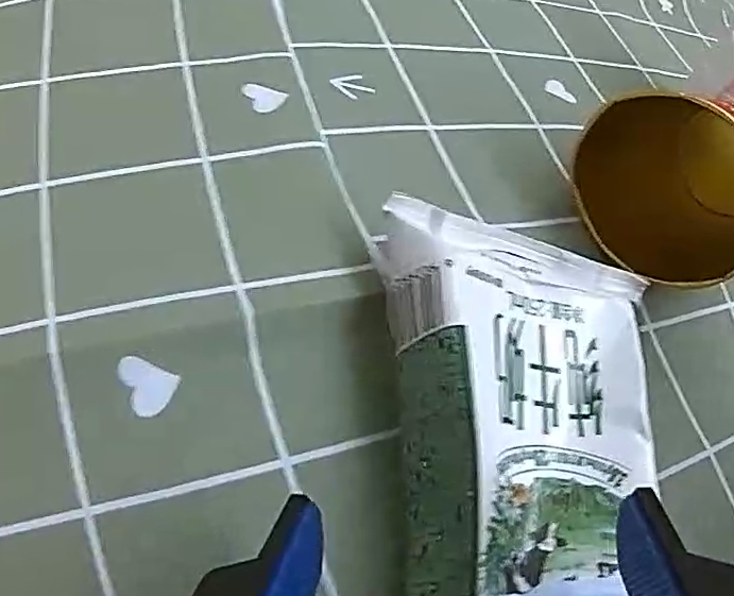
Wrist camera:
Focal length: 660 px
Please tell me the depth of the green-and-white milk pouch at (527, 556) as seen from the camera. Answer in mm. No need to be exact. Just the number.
127
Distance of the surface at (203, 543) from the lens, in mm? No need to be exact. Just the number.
139
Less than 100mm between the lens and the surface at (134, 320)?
No
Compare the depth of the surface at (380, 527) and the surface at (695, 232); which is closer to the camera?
surface at (380, 527)
